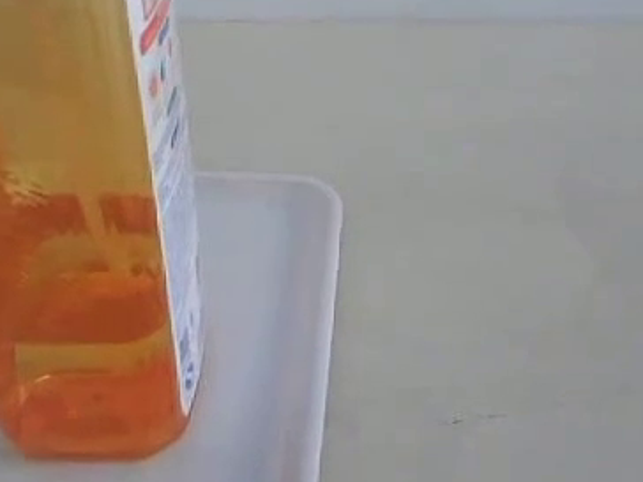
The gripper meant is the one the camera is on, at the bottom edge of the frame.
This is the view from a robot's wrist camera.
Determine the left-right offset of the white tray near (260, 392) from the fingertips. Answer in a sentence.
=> Measured sideways from the fingers, the position of the white tray near (260, 392) is 1.7 centimeters to the left.
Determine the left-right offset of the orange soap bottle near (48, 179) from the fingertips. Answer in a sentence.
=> Measured sideways from the fingers, the position of the orange soap bottle near (48, 179) is 7.4 centimeters to the left.
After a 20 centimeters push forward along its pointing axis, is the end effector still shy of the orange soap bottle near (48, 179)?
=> nope
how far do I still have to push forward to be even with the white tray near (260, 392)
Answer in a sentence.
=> In the pointing direction, the distance still to close between the jaws and the white tray near (260, 392) is 21.1 centimeters.
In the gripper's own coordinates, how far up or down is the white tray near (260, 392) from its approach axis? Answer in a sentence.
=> For the arm to point straight at the white tray near (260, 392), its up/down shift in the gripper's frame is 10.7 centimeters down.
